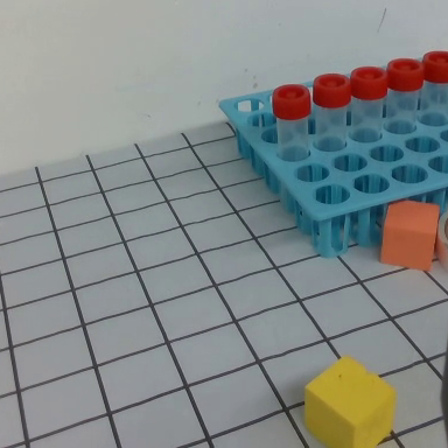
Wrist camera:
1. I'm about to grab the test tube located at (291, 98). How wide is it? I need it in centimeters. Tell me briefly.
It's about 2.3 cm across.
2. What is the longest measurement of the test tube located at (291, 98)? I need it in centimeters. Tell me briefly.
I make the test tube located at (291, 98) about 5.8 cm.
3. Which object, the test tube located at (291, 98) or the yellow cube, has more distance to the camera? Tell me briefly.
The more distant is the test tube.
